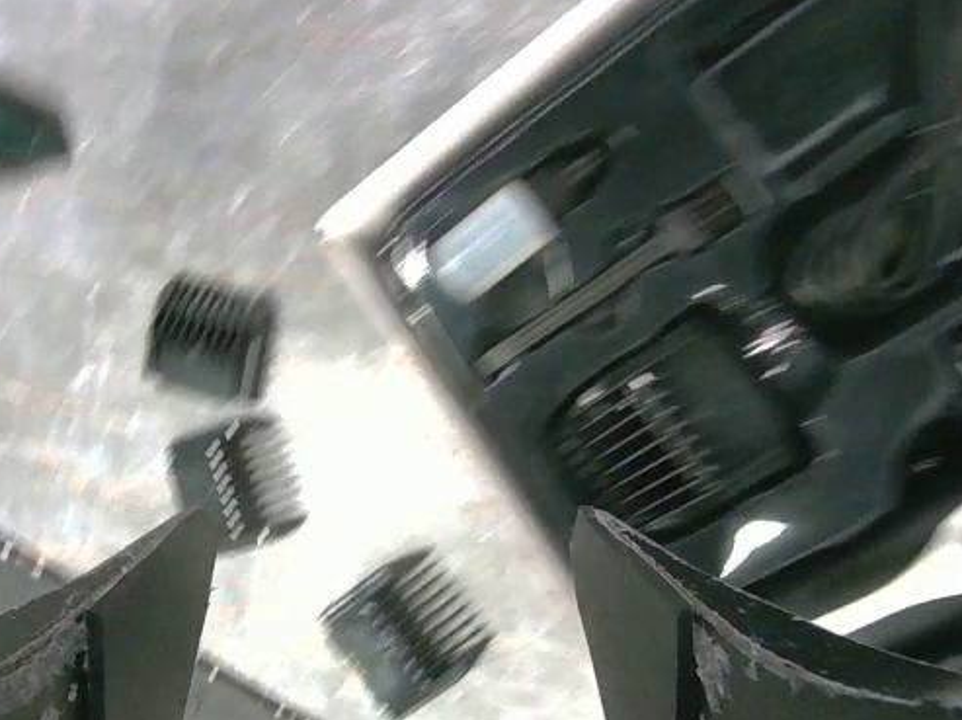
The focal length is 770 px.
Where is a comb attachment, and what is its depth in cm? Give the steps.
Location: (402, 627)
Edges: (365, 578), (450, 685)
Size in pixels = √((450 − 365)² + (685 − 578)²) = 137 px
Physical size ≈ 4.9 cm
Depth = focal length × physical size / size in pixels = 770 × 4.9 / 137 = 27.5 cm
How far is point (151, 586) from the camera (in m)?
0.112
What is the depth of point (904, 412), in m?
0.190
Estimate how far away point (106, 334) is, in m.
0.321
